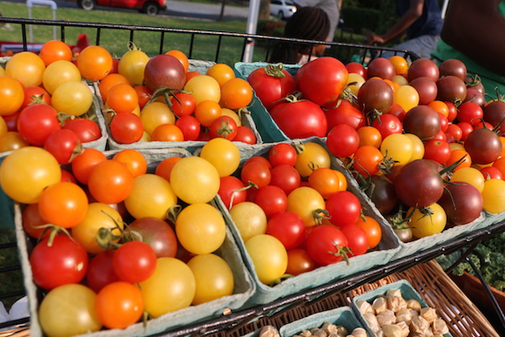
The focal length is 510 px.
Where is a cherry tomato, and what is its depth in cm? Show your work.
Location: (58, 262)
Edges: (31, 269), (87, 254)
Size in the image = sqrt((87 - 31)^2 + (269 - 254)^2) = 58 px
Actual size ≈ 3.0 cm
Depth = focal length * actual size / size in the image = 510 * 3.0 / 58 = 26.4 cm
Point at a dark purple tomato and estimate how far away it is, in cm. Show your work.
Location: (419, 184)
Edges: (396, 194), (440, 174)
Size in the image = sqrt((440 - 396)^2 + (194 - 174)^2) = 48 px
Actual size ≈ 3.3 cm
Depth = focal length * actual size / size in the image = 510 * 3.3 / 48 = 35.1 cm
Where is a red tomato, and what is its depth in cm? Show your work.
Location: (300, 118)
Edges: (270, 112), (326, 124)
Size in the image = sqrt((326 - 270)^2 + (124 - 112)^2) = 57 px
Actual size ≈ 4.7 cm
Depth = focal length * actual size / size in the image = 510 * 4.7 / 57 = 42.1 cm
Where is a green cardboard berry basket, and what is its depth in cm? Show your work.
Location: (320, 272)
Edges: (233, 235), (393, 254)
Size in the image = sqrt((393 - 233)^2 + (254 - 235)^2) = 161 px
Actual size ≈ 10.0 cm
Depth = focal length * actual size / size in the image = 510 * 10.0 / 161 = 31.7 cm
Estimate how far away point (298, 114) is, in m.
0.41
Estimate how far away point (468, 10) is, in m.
0.52
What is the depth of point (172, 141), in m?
0.36
